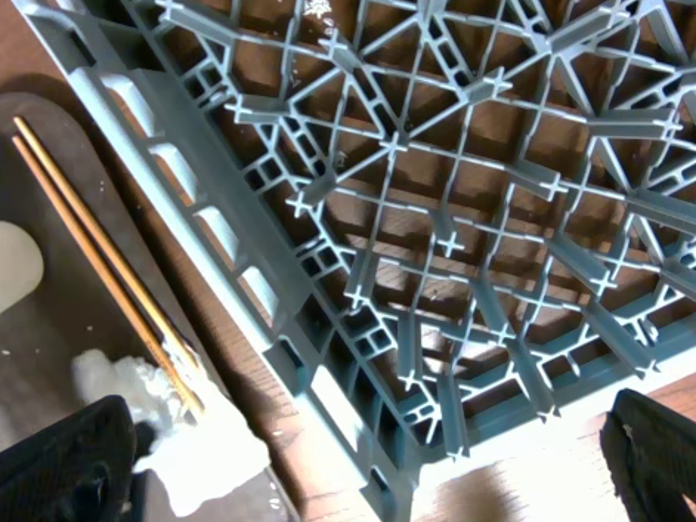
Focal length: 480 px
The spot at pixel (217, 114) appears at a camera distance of twelve inches.
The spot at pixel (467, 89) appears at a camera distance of eleven inches.
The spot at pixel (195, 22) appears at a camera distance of nine inches.
